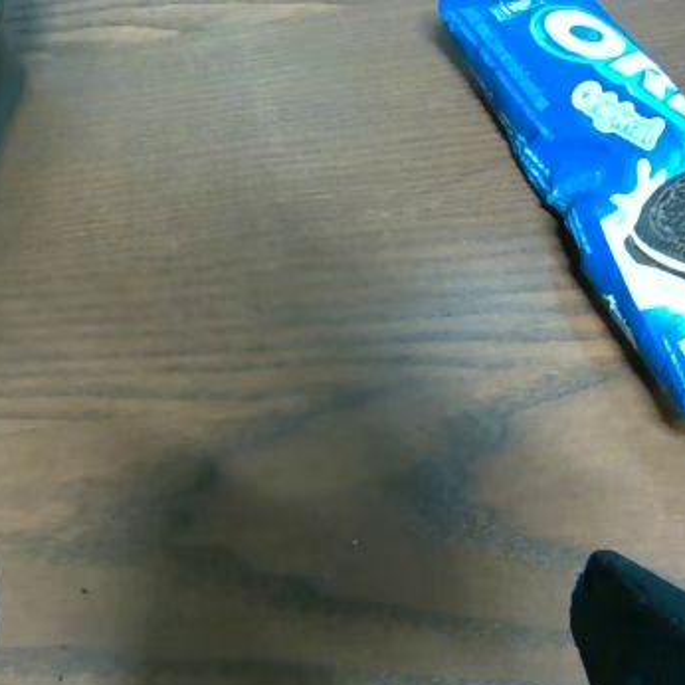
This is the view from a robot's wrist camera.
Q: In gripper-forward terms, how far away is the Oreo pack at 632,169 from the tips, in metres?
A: 0.130 m
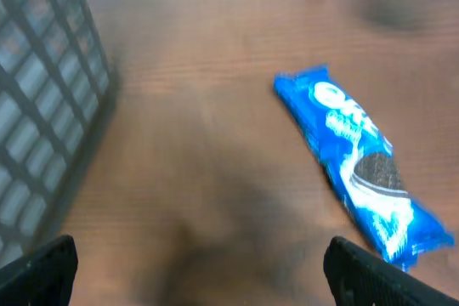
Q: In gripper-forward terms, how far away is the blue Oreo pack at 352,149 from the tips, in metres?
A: 0.126 m
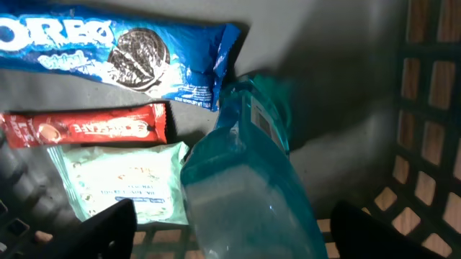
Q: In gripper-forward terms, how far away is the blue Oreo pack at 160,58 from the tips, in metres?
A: 0.091 m
